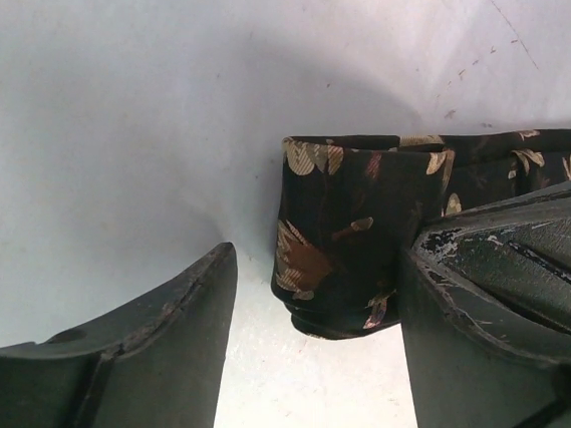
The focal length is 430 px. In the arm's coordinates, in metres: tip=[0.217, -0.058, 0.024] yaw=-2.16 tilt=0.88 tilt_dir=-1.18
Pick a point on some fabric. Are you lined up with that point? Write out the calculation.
Fabric: pixel (368, 184)
Spot straight below the gripper: (313, 257)
Offset right in the picture: about 0.006 m
Offset up in the picture: about 0.027 m
Picture right, in the arm's axes = (cos(yaw), sin(yaw)) = (cos(-2.16), sin(-2.16)) = (-0.556, -0.831)
Picture up, in the arm's axes = (-sin(yaw), cos(yaw)) = (0.831, -0.556)
Move = offset right * picture right + offset up * picture up = 0.006 * (-0.556, -0.831) + 0.027 * (0.831, -0.556) = (0.019, -0.020) m
Goal = tip + move = (0.217, -0.058) + (0.019, -0.020) = (0.236, -0.078) m
Distance to move = sqrt(0.019^2 + (-0.020)^2) = 0.028 m
Lined up (within 0.02 m)? 0.028 >= 0.02, so no
